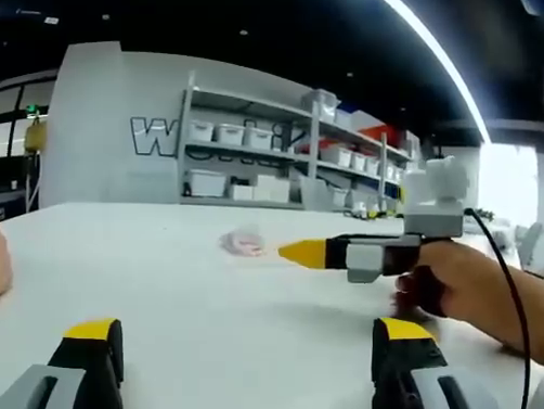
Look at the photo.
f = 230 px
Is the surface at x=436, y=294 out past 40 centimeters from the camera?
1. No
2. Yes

1.

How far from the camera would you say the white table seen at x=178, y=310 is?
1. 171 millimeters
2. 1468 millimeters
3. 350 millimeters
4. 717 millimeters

1.

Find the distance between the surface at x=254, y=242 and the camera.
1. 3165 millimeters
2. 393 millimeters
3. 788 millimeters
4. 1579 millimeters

2.

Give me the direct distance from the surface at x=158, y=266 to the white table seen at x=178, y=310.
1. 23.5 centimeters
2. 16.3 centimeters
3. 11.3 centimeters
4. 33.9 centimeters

3.

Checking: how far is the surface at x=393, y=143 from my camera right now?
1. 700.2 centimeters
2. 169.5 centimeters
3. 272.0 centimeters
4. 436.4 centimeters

4.

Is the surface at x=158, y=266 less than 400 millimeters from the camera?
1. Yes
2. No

1.

